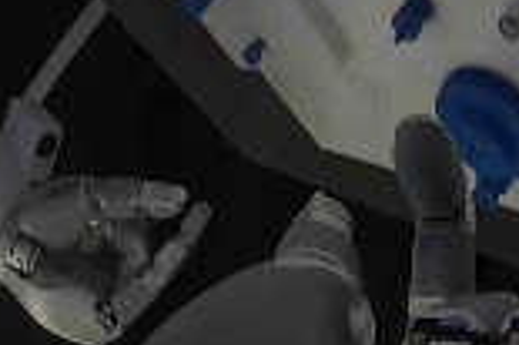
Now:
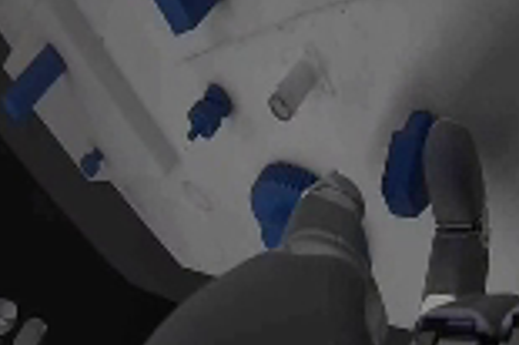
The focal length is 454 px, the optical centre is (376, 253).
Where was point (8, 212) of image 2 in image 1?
[116, 97]
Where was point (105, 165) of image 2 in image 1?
[266, 55]
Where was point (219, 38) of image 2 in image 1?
out of view
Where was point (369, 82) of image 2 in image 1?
out of view
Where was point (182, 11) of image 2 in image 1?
out of view
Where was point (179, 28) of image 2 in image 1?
out of view
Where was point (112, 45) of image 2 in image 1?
out of view
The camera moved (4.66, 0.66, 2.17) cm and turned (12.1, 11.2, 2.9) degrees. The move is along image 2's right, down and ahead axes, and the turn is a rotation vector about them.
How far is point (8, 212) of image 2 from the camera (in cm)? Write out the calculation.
In image 1: (116, 97)
Lens distortion: too large to triangulate
Depth ≈ 109.8 cm
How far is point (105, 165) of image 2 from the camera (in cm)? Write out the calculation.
In image 1: (266, 55)
Lens distortion: too large to triangulate
Depth ≈ 28.2 cm
